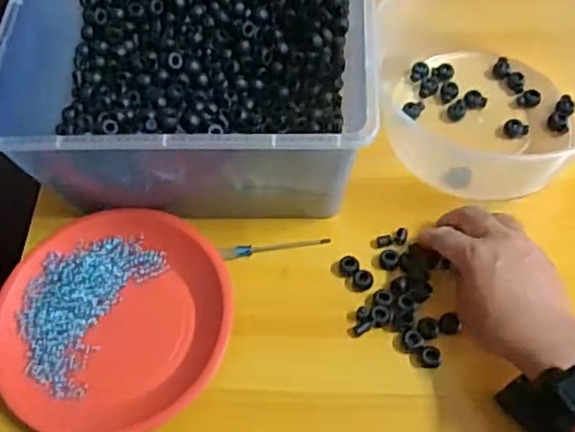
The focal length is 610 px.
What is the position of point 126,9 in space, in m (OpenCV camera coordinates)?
(-0.158, -0.203, 0.617)

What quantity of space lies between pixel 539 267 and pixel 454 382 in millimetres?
148

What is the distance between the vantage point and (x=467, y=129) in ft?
1.958

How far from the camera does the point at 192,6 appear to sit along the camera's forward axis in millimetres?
615

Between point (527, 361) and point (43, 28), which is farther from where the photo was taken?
point (43, 28)

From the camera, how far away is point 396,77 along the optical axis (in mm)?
629

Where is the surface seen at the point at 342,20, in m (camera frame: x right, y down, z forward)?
(0.053, -0.187, 0.601)

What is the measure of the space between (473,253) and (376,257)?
0.334 feet

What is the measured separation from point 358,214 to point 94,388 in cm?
27.2

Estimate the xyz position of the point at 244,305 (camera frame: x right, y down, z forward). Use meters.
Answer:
(-0.038, 0.080, 0.544)

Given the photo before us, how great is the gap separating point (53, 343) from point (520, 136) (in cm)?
46.0

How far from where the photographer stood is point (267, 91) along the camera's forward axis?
2.011 feet

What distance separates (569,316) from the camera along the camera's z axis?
1.362ft

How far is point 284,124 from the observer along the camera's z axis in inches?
22.81

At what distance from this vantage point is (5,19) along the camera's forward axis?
1.656 feet

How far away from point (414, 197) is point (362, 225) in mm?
54

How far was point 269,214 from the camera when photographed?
54.0 cm

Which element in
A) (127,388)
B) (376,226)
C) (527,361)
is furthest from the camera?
(376,226)

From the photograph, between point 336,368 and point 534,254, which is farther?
point 336,368

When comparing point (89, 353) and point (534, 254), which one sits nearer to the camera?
point (534, 254)

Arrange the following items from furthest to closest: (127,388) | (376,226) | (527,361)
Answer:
(376,226) → (127,388) → (527,361)

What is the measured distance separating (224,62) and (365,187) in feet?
0.600

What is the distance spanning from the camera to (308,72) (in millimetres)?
611
